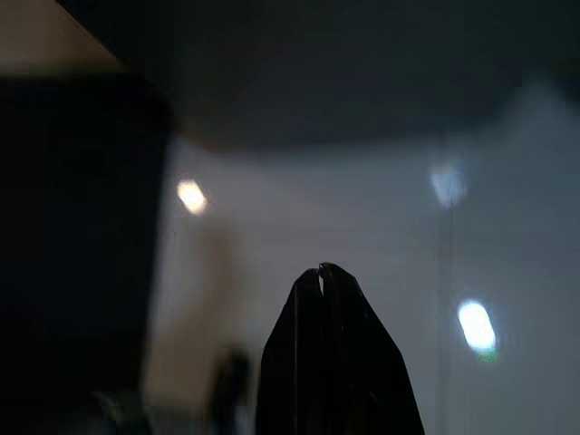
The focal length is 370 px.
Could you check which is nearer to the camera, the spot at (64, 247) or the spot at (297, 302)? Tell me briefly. the spot at (297, 302)
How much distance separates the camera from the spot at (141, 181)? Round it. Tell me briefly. 86 cm, roughly.
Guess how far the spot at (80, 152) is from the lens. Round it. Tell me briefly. I'd estimate 88 cm.
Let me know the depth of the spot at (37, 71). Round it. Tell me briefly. About 95 cm.
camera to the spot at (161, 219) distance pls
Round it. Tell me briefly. 85 cm, roughly.
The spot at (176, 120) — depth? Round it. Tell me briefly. Close to 88 cm.
